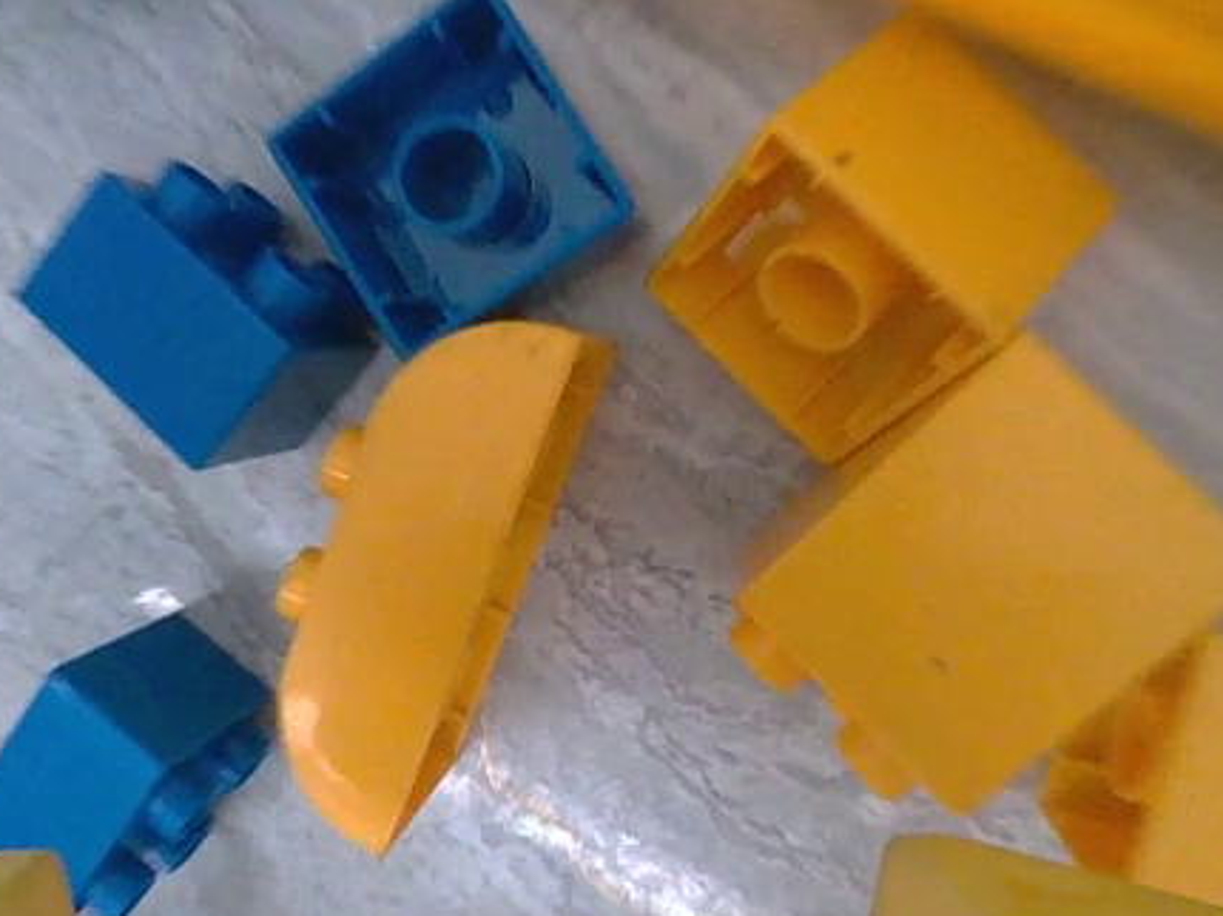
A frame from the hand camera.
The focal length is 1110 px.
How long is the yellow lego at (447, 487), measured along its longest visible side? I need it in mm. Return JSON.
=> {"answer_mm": 59}
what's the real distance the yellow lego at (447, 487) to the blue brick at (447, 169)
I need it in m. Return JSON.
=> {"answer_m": 0.039}
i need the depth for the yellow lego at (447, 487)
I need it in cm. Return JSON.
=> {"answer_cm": 12.1}
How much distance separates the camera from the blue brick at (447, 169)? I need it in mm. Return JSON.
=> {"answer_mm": 131}
